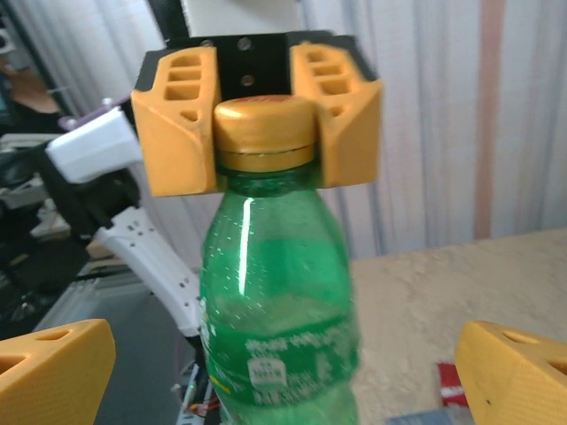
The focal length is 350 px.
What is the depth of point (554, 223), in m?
0.765
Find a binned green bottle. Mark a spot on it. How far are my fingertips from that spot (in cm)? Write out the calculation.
Where the fingertips would meet: at (284, 336), depth ≈ 9.4 cm
Binned green bottle: at (280, 329), depth ≈ 10.0 cm
Forward = object depth − fingertip depth = 10.0 − 9.4 = 0.6 cm
Right of the fingertips ≈ -0.1 cm
Down from the fingertips ≈ 0.0 cm
Distance = √(forward² + right² + down²) = √(0.6² + (-0.1)² + 0.0²) = 0.6 cm
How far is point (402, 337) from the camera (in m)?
0.572
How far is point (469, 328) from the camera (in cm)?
8.8
